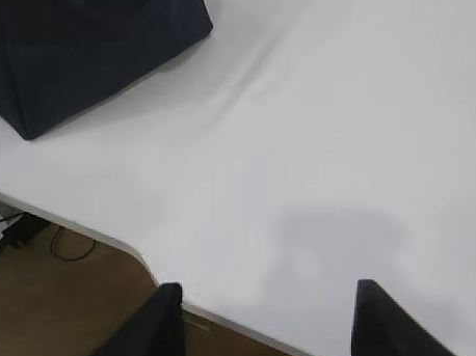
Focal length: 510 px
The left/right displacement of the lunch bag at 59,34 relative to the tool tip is 15.0cm left.
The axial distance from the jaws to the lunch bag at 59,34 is 31.4cm.
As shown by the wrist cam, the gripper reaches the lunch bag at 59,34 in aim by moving up.
